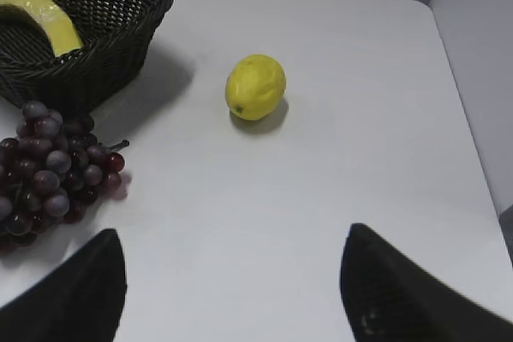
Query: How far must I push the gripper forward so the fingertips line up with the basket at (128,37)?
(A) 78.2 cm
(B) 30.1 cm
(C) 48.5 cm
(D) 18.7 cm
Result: (B)
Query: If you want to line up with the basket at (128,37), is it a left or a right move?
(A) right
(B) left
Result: (B)
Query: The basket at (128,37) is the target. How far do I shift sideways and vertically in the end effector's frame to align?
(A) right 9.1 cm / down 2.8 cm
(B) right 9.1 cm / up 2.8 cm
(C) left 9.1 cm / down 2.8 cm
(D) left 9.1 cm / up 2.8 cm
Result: (D)
